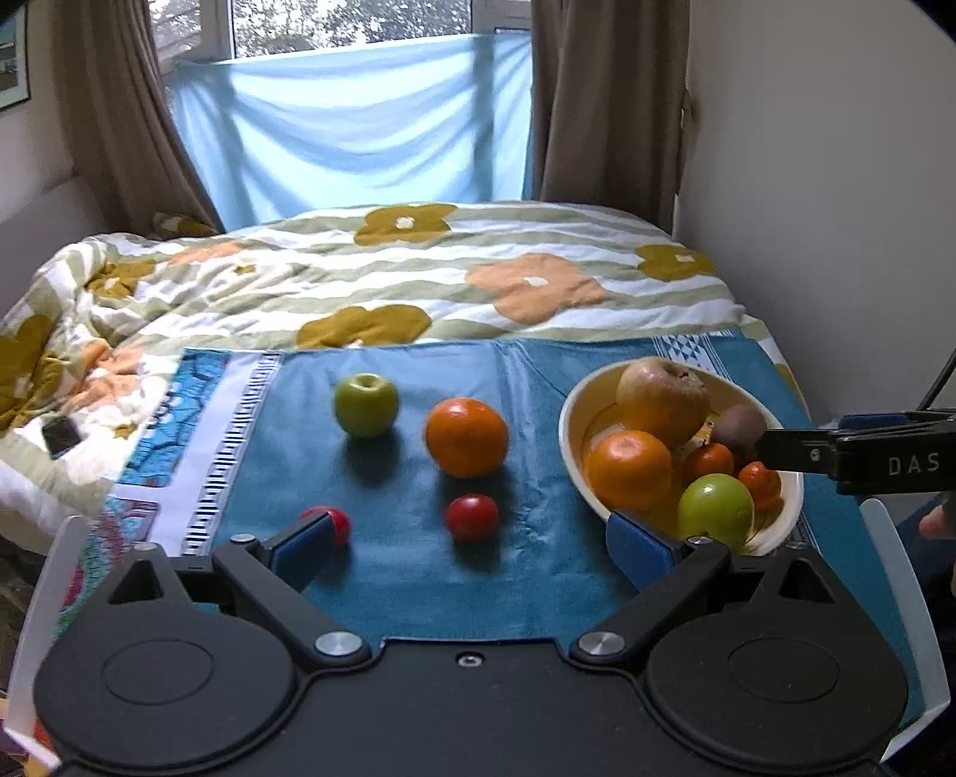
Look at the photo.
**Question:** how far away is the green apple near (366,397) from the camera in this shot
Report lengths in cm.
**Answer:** Roughly 32.6 cm.

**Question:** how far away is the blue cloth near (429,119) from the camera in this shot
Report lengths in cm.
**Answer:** Roughly 129.6 cm.

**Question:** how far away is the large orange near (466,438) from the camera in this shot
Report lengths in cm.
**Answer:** Roughly 29.8 cm.

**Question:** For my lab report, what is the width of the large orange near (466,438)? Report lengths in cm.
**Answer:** Probably around 5.7 cm.

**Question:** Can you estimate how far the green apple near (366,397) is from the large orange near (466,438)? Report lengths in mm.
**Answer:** About 84 mm, straight-line.

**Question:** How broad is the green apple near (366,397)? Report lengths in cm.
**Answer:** 5.0 cm wide.

